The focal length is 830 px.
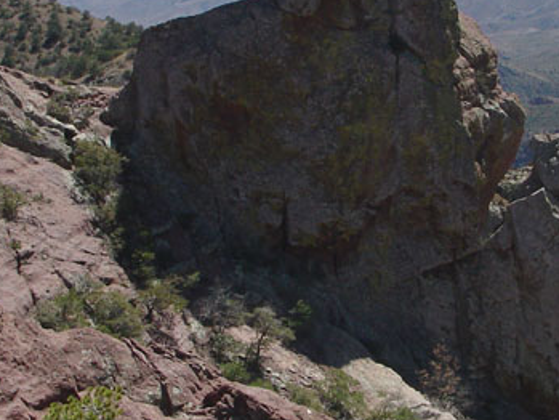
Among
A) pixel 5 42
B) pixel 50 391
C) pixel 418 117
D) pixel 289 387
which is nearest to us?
pixel 50 391

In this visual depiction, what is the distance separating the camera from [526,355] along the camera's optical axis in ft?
83.6

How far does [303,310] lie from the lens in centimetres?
2390

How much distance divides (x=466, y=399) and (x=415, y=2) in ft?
40.0

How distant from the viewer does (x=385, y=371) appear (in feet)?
78.2

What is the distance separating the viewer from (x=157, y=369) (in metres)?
16.2

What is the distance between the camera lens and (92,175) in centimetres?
2447

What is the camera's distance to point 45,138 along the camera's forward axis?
24.8m

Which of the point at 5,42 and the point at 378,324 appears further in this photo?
the point at 5,42

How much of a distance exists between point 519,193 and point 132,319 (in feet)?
60.9

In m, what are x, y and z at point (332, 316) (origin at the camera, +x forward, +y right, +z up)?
(25.46, 1.63, -3.16)

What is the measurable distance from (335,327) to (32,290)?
8.92 meters

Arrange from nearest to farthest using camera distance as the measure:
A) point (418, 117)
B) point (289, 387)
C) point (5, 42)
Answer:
point (289, 387), point (418, 117), point (5, 42)

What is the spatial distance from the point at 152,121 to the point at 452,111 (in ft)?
30.5

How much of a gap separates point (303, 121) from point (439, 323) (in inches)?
305

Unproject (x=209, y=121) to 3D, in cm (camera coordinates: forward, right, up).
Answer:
(2587, -209, 273)

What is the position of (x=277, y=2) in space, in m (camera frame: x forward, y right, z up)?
(24.93, -0.05, 6.24)

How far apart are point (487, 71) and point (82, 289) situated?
14.8 meters

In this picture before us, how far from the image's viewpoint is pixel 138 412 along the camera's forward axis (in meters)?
14.3

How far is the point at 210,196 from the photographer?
86.2 feet

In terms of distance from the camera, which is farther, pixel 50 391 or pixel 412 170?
pixel 412 170

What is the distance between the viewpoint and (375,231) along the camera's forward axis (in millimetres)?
26253

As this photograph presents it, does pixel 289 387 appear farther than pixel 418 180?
No
